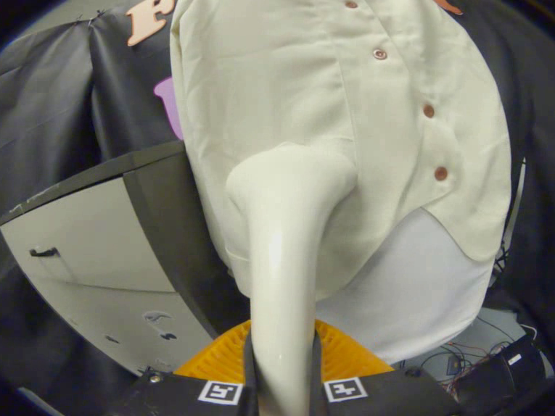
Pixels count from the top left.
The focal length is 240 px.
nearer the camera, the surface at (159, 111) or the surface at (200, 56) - the surface at (200, 56)
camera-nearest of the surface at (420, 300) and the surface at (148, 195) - the surface at (148, 195)
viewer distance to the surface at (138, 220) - 20.3 centimetres
